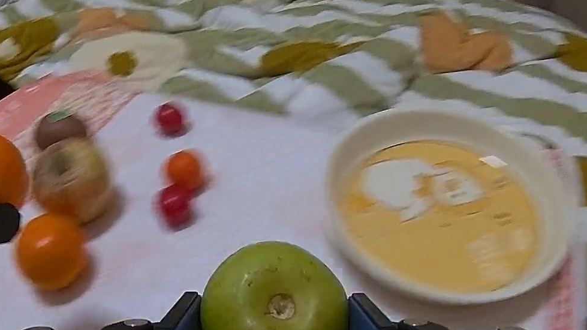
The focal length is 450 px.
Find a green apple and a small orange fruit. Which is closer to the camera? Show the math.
Green apple: pixel (273, 312), depth ≈ 12.3 cm
Small orange fruit: pixel (183, 169), depth ≈ 36.0 cm
Compare the depths: 12.3 < 36.0
Closer: green apple
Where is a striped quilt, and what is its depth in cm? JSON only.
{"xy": [303, 36], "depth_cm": 93.9}
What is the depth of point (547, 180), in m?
0.317
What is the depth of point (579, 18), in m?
1.125
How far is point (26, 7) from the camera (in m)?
1.093
